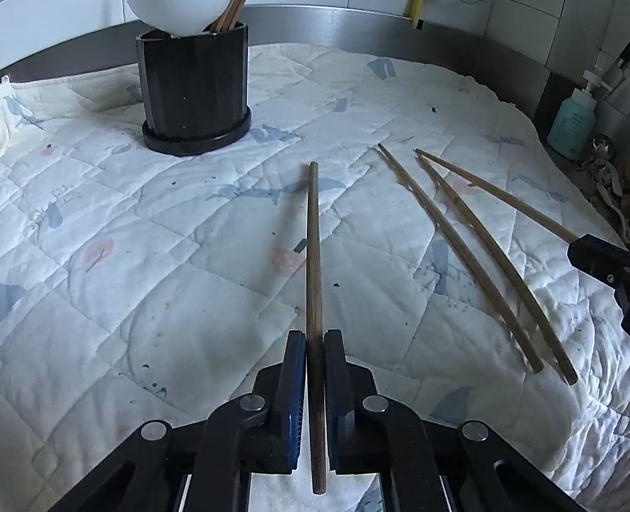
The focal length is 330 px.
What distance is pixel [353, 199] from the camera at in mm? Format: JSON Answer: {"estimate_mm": 246}
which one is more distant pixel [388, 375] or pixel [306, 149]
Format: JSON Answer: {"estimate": "pixel [306, 149]"}
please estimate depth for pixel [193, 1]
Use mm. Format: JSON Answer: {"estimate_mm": 154}
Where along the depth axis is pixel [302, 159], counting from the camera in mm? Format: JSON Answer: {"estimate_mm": 278}
